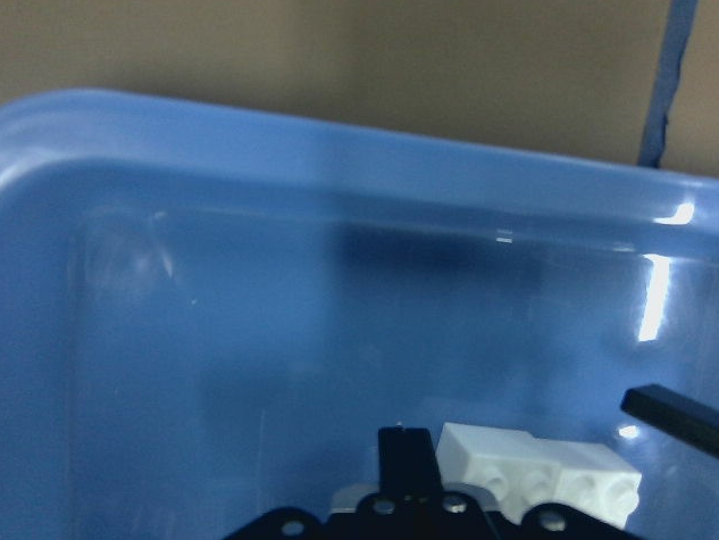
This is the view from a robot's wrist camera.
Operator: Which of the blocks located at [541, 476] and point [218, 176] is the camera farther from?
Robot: the blocks located at [541, 476]
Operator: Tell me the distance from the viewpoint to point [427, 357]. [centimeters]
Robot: 16.6 centimeters
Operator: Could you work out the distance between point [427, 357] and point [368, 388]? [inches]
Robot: 0.8 inches
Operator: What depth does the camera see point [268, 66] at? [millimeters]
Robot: 138 millimeters
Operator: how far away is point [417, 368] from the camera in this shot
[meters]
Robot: 0.166 meters
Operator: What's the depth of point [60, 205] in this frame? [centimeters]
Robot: 11.8 centimeters
